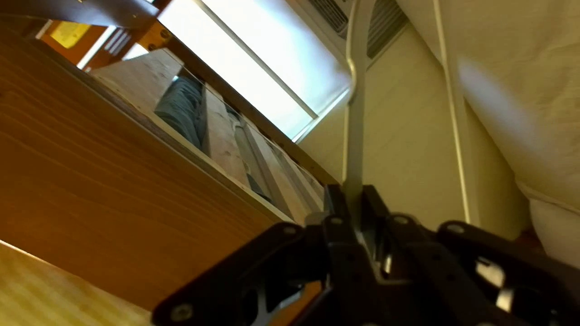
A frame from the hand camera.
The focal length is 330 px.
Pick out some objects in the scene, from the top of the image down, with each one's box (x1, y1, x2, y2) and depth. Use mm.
- white air conditioner: [286, 0, 408, 64]; 1131 mm
- window: [159, 0, 350, 138]; 1162 mm
- wooden bed frame: [0, 25, 322, 310]; 175 mm

